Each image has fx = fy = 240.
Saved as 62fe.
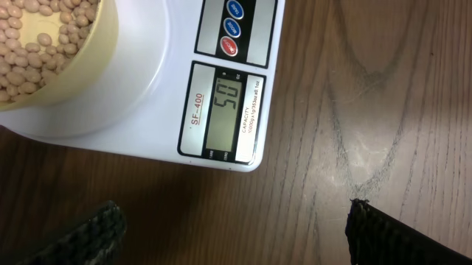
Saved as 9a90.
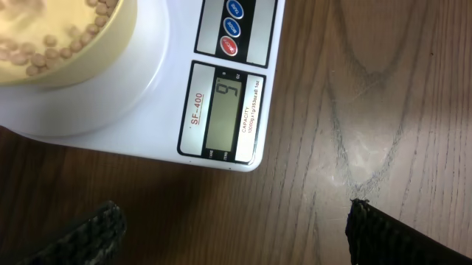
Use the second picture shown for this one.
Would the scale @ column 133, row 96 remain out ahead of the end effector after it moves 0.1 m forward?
No.
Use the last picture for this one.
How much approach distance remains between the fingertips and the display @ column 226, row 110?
0.093 m.
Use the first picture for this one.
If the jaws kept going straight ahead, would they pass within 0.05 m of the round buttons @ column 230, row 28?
No.
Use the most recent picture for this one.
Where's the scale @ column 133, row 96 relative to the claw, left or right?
Left.
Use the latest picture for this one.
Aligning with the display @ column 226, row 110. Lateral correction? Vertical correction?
0.008 m to the left and 0.010 m up.
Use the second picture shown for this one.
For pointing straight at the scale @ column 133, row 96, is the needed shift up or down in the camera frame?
Up.
